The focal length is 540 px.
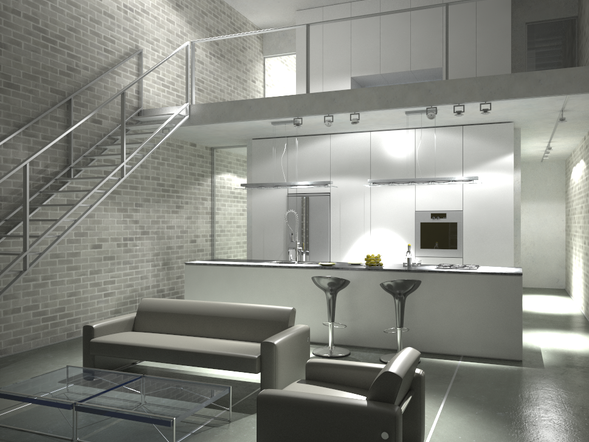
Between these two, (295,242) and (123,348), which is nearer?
(123,348)

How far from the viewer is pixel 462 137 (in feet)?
26.5

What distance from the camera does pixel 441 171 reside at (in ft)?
26.6

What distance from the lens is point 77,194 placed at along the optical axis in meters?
7.22

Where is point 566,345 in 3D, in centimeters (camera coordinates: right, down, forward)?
(341, 156, 673)

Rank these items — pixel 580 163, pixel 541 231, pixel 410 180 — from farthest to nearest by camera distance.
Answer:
pixel 541 231, pixel 580 163, pixel 410 180

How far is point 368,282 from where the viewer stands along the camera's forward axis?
660cm

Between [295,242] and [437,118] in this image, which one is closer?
[437,118]

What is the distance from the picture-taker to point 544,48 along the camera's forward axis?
406 inches

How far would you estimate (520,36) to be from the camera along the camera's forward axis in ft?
34.2

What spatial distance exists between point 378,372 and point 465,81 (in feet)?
13.9

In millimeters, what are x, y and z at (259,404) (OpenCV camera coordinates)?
(-205, 1063, 3127)

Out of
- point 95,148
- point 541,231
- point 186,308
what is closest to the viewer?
point 186,308

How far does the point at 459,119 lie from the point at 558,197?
6400mm

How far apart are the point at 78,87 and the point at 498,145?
5.93 m

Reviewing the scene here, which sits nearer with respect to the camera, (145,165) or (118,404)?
(118,404)

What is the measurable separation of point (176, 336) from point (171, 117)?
3.56m

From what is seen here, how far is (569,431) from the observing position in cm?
395

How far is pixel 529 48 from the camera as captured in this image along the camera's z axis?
34.2 feet

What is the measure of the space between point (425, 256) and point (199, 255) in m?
4.16

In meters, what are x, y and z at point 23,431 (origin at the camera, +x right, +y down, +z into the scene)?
(-1.99, 1.55, 3.95)

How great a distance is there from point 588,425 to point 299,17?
952cm

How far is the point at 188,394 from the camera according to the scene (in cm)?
399
